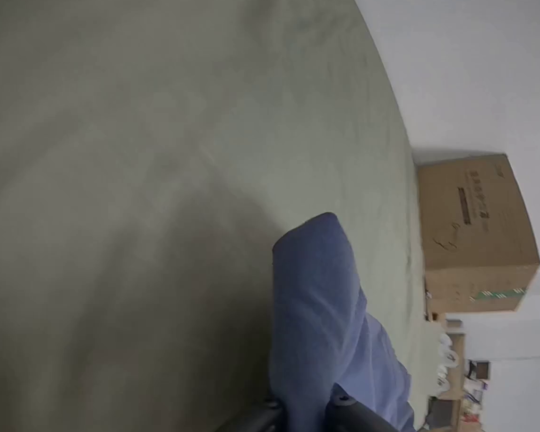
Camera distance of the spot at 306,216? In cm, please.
21.2 cm
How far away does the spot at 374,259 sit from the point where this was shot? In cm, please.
35.1 cm
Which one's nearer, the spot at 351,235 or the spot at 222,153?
The spot at 222,153
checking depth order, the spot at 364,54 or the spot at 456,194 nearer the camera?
The spot at 364,54
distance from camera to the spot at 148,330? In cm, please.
9.3 cm
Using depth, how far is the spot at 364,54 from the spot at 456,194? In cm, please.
78.6 cm
